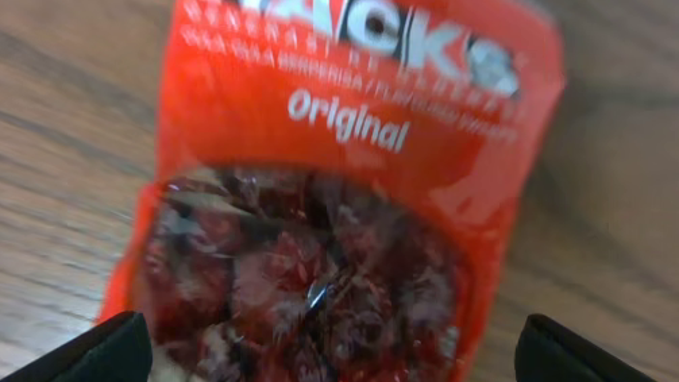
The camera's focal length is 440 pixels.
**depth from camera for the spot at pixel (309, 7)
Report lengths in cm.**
11.2 cm

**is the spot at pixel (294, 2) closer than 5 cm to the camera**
No

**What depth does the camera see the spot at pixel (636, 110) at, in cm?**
15.2 cm

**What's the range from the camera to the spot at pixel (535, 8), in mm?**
148 mm

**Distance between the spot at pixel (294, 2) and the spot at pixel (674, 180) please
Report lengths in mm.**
142 mm

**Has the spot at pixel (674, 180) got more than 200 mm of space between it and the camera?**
No

